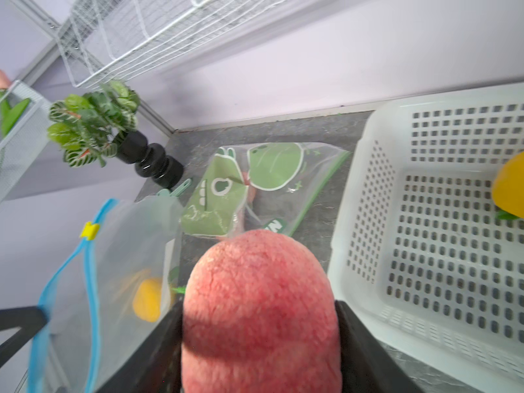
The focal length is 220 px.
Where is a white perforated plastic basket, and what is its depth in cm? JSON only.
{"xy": [453, 281], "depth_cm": 25.7}
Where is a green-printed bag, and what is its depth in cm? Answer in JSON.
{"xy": [261, 183], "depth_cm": 37.6}
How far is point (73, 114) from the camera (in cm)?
46.9
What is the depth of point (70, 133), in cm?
46.6
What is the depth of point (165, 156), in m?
0.64
